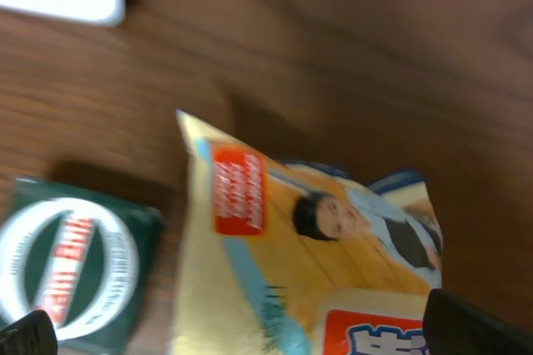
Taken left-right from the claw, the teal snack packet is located six centimetres left.
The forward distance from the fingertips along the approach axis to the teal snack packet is five centimetres.
